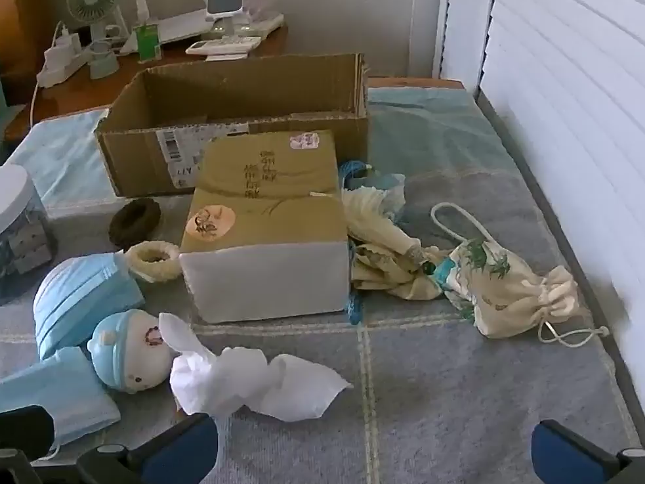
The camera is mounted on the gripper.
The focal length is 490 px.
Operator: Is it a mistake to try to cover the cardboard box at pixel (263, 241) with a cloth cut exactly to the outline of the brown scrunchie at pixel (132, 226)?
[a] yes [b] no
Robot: a
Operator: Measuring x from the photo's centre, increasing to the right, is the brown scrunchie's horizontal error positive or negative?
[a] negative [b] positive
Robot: a
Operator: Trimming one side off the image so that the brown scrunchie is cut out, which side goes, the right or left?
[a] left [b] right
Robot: a
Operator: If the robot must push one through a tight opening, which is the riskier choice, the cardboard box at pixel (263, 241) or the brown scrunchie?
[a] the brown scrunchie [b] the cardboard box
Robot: b
